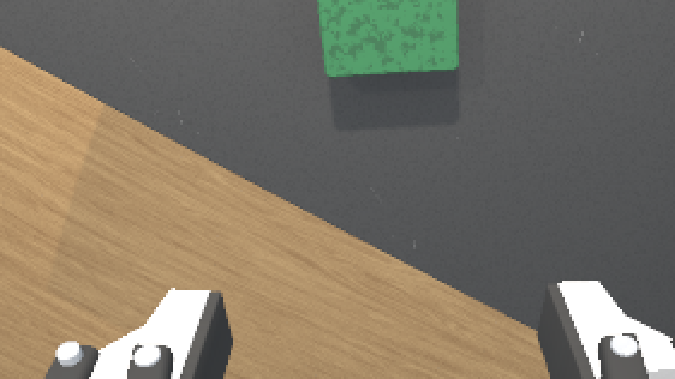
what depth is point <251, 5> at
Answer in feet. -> In camera coordinates, point <251, 5> has a depth of 1.0 feet.
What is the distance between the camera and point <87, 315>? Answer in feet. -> Measured from the camera, point <87, 315> is 5.1 feet away.
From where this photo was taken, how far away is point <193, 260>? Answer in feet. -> Point <193, 260> has a depth from the camera of 4.7 feet.
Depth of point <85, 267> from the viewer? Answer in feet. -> From where the picture was taken, point <85, 267> is about 4.8 feet away.
